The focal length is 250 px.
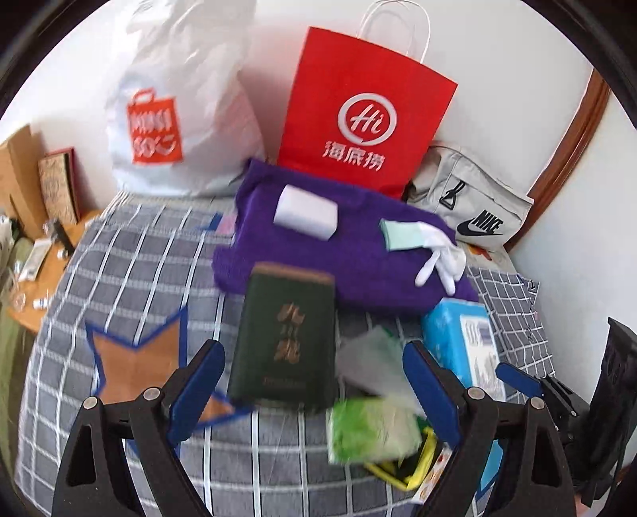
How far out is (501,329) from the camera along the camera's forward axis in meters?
0.326

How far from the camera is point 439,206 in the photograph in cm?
41.0

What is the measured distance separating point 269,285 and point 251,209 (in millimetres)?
134

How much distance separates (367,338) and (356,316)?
1.17 inches

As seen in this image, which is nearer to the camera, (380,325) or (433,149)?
(380,325)

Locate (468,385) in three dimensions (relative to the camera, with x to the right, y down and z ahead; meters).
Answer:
(0.160, 0.114, 0.200)

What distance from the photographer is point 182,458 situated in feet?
0.476

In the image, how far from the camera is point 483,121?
1.201 feet

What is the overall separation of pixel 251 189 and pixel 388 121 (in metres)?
0.224

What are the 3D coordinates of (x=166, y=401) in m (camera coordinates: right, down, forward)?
(-0.050, 0.042, 0.063)

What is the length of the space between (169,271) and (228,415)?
0.174 m

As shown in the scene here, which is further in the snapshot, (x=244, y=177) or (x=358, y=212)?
(x=358, y=212)

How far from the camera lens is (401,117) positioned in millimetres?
287

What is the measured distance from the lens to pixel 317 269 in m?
0.287

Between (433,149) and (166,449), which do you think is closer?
(166,449)

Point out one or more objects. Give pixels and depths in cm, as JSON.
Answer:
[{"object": "red bag", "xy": [366, 115], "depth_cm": 28.9}, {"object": "white plastic bag", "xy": [179, 111], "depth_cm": 19.2}, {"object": "green book", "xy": [285, 338], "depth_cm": 18.2}, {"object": "checked bedcover", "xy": [131, 263], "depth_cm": 24.1}]

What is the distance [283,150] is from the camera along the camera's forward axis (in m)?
0.344

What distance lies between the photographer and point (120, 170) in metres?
0.269
